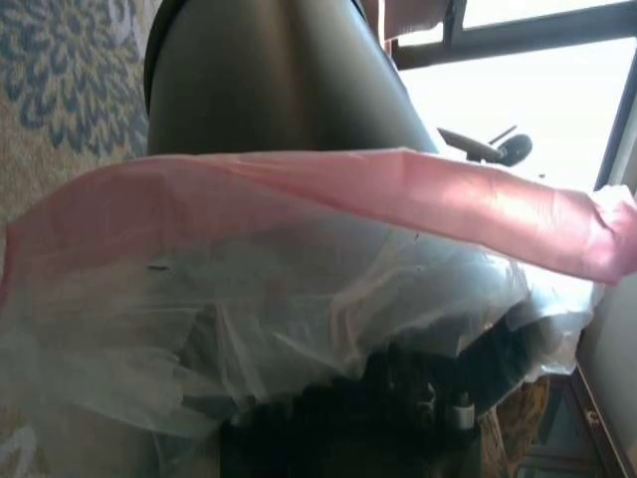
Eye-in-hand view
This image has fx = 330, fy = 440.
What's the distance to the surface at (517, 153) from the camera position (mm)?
I'd estimate 1814 mm.
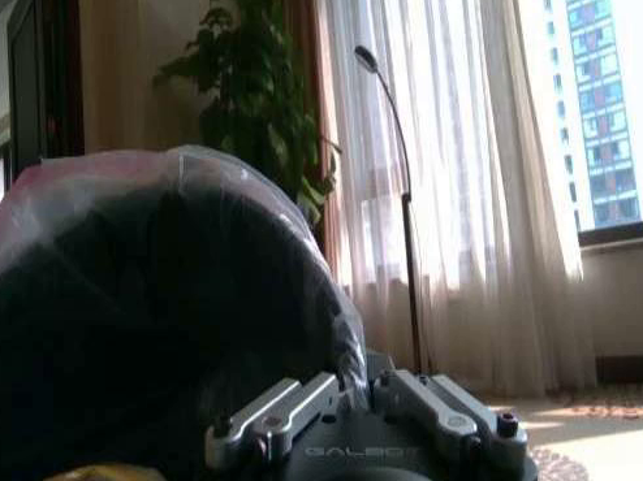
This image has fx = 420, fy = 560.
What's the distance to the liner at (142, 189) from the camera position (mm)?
I'd estimate 213 mm.
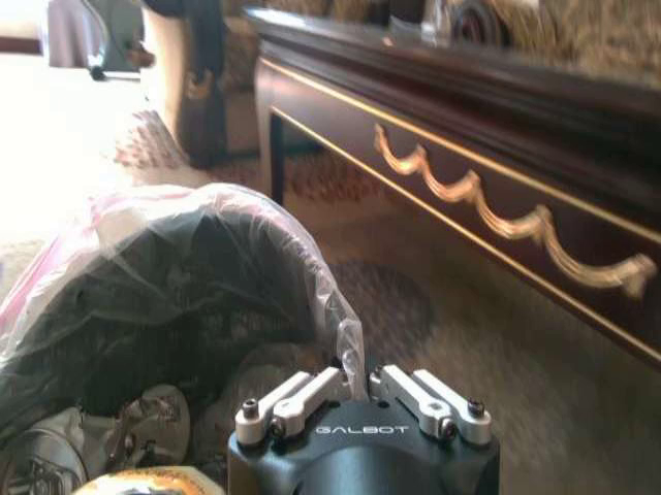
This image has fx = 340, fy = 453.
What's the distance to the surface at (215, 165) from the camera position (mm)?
I'd estimate 1464 mm.
